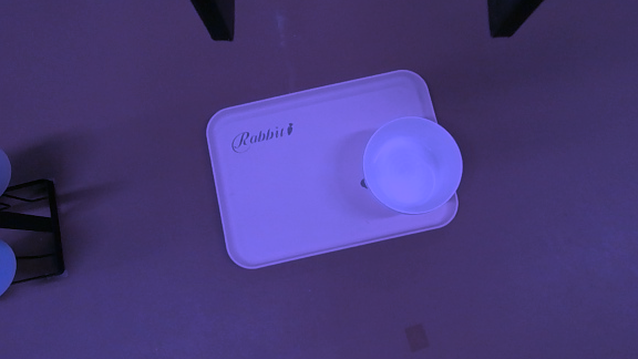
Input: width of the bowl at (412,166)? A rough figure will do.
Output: Somewhere near 120 millimetres.
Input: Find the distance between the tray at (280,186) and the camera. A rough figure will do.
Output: 570 millimetres from the camera.
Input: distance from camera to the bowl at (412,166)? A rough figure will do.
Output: It's about 556 millimetres away.
